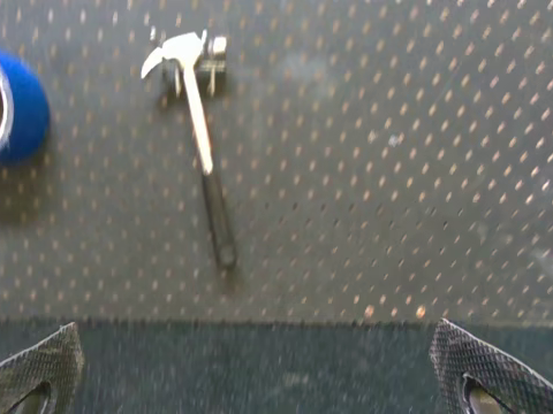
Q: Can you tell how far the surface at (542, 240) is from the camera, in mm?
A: 364 mm
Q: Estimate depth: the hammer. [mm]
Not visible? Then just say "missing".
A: 310 mm
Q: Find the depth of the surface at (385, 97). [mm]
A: 322 mm
